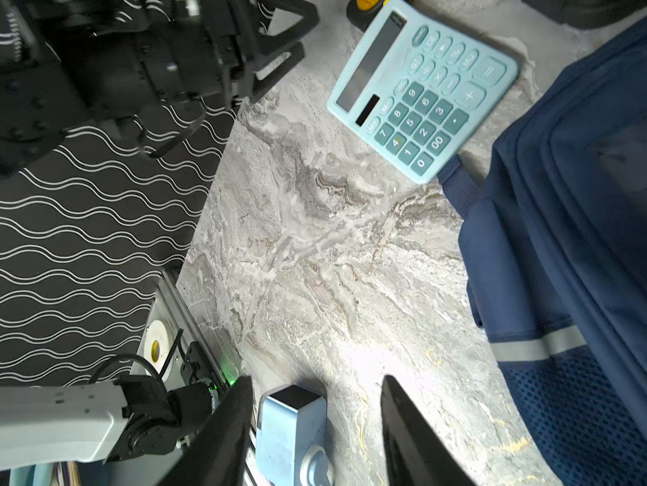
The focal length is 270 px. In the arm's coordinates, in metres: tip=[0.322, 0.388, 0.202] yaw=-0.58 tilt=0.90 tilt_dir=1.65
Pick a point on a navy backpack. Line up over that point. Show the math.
Navy backpack: at (588, 241)
Where the gripper would land: (448, 337)
Offset right in the image ~ 0.091 m
Offset up in the image ~ 0.060 m
Image right, in the arm's axes = (cos(yaw), sin(yaw)) = (cos(-0.58), sin(-0.58)) = (0.836, -0.548)
Image up, in the arm's axes = (-sin(yaw), cos(yaw)) = (0.548, 0.836)
Move = offset right * image right + offset up * image up = 0.091 * (0.836, -0.548) + 0.060 * (0.548, 0.836) = (0.109, 0.000) m
Target = tip + move = (0.322, 0.388) + (0.109, 0.000) = (0.431, 0.388) m
Distance to move = sqrt(0.109**2 + 0.000**2) = 0.109 m
Lined up to begin with (within 0.02 m)? 0.109 >= 0.02, so no
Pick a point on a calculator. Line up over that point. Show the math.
Calculator: at (423, 82)
Where the gripper would land: (448, 337)
Offset right in the image ~ 0.000 m
Offset up in the image ~ 0.234 m
Image right, in the arm's axes = (cos(yaw), sin(yaw)) = (cos(-0.58), sin(-0.58)) = (0.836, -0.548)
Image up, in the arm's axes = (-sin(yaw), cos(yaw)) = (0.548, 0.836)
Move = offset right * image right + offset up * image up = 0.000 * (0.836, -0.548) + 0.234 * (0.548, 0.836) = (0.128, 0.196) m
Target = tip + move = (0.322, 0.388) + (0.128, 0.196) = (0.450, 0.584) m
Distance to move = sqrt(0.128**2 + 0.196**2) = 0.234 m
Lined up to begin with (within 0.02 m)? 0.234 >= 0.02, so no
